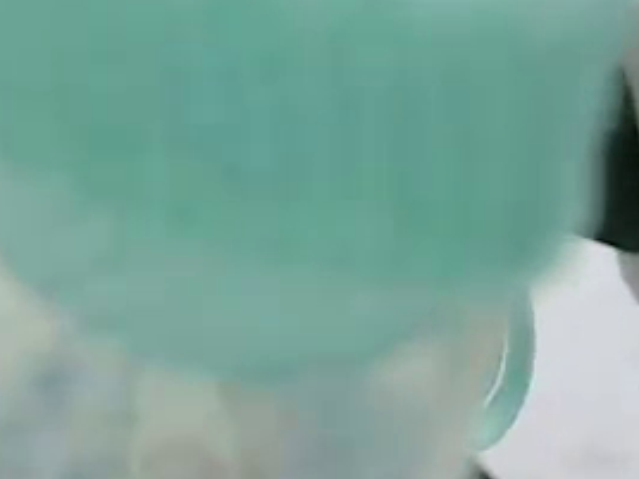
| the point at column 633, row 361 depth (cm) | 28 |
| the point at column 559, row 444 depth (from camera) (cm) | 27 |
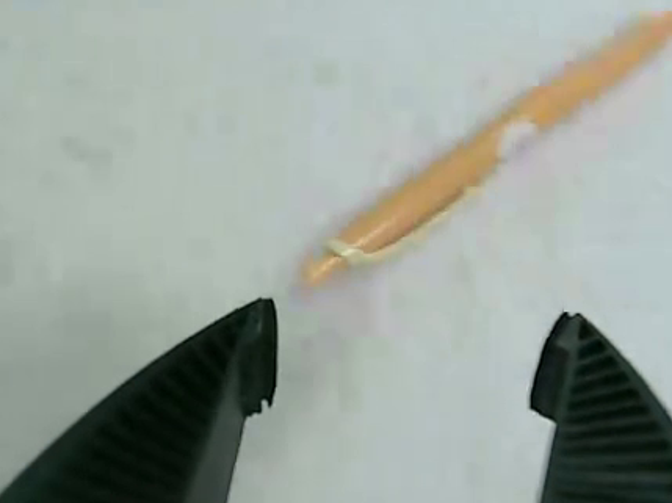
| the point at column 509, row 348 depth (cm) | 20 |
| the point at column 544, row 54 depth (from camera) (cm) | 23 |
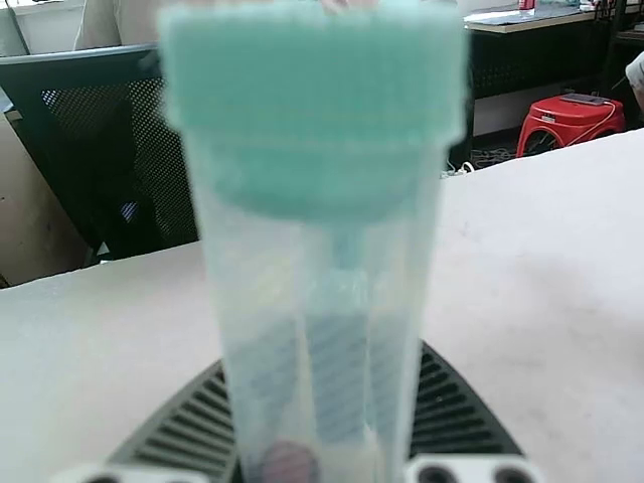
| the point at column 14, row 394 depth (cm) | 34 |
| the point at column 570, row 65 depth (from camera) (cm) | 204 |
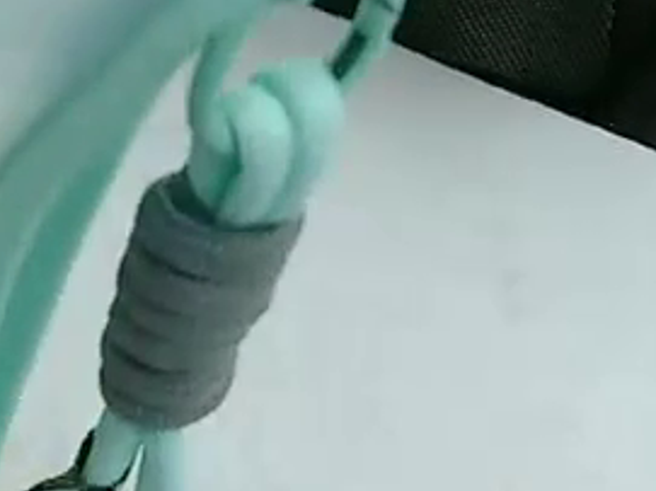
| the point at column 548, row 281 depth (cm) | 39 |
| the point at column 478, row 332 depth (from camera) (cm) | 36 |
